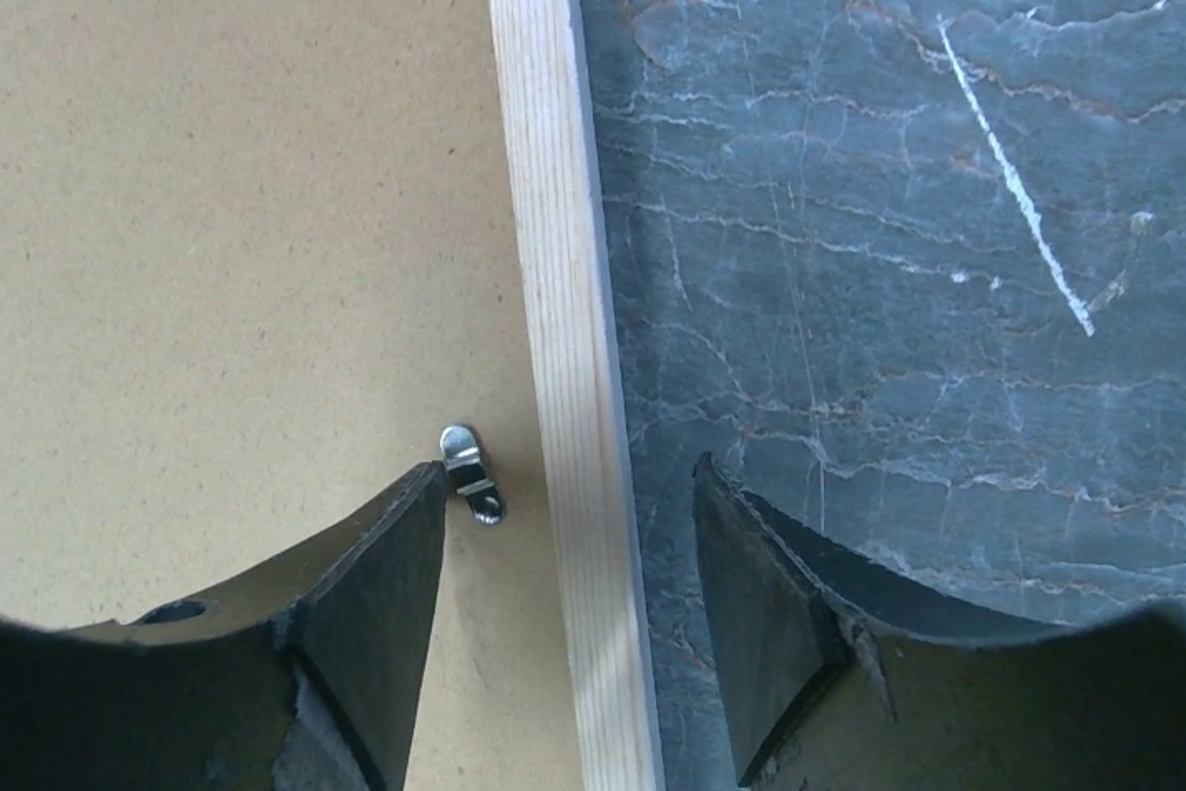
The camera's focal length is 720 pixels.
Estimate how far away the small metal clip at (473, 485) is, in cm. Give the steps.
Actual span ~ 2.3 cm
Opposite edges: (449, 426), (490, 524)
Span in the image = sqrt((490 - 449)**2 + (524 - 426)**2) = 106 px
Depth = focal length * actual span / span in the image = 720 * 2.3 / 106 = 15.6 cm
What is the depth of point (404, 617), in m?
0.111
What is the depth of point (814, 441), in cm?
15.2
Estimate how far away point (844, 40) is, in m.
0.143
